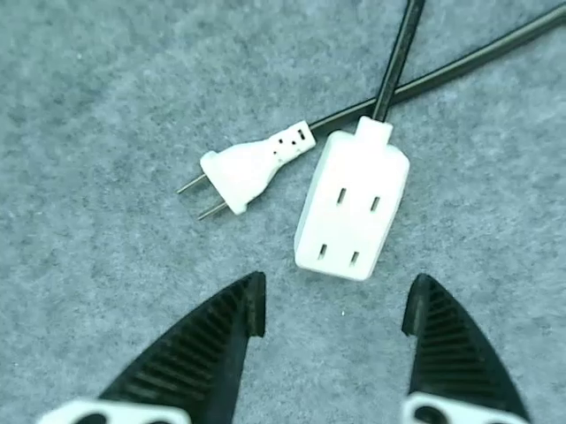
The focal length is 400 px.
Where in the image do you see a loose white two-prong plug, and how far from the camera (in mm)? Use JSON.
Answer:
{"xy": [240, 170], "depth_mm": 152}

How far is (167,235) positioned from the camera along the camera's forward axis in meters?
0.17

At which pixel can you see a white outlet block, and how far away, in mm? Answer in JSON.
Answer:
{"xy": [352, 204], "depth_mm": 144}

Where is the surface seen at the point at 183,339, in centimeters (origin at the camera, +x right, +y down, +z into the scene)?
(-2.6, 3.1, 9.8)

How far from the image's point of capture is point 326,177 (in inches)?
5.58

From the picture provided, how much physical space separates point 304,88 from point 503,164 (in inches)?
3.28

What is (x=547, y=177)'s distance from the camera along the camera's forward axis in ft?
0.52

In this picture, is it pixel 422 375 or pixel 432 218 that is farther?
pixel 432 218

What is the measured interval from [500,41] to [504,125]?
0.03 m

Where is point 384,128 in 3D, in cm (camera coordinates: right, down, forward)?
(3.3, -3.0, 14.2)

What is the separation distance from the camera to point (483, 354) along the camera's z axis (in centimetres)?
9.1

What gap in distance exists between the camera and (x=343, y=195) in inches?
5.67

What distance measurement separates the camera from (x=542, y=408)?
0.21m

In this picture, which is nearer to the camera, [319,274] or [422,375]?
[422,375]

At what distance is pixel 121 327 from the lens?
7.74 inches

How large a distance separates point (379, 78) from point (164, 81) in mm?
79

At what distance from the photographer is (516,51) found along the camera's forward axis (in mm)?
141
